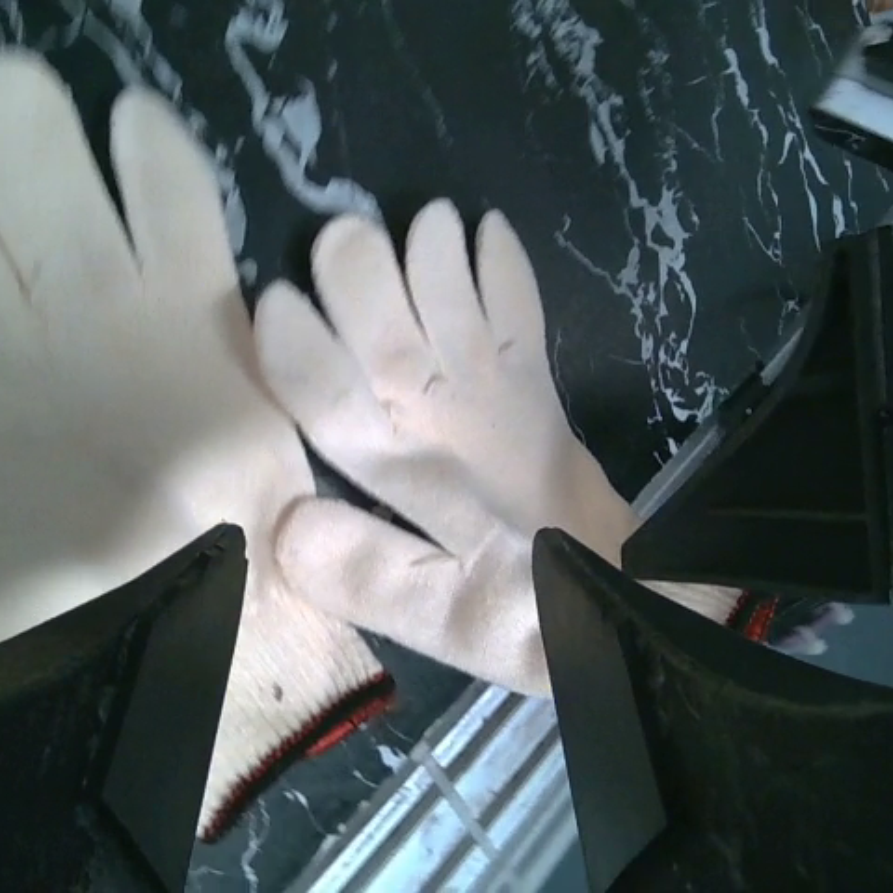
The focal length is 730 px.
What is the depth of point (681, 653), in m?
0.082
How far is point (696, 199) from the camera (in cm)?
34.0
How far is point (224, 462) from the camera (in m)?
0.209
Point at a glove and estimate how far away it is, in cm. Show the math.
Pixel: (428, 399)
Edge pixels: (327, 227), (520, 691)
Size in the image = √((520 − 327)² + (691 − 227)²) = 503 px
Actual size ≈ 15.7 cm
Depth = focal length × actual size ÷ size in the image = 730 × 15.7 ÷ 503 = 22.8 cm
